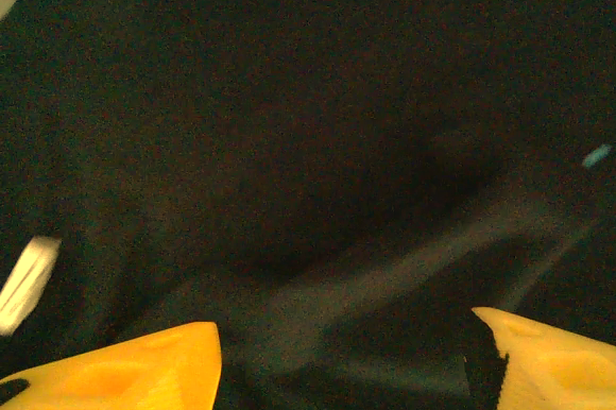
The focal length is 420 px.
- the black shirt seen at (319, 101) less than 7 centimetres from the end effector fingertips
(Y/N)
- N
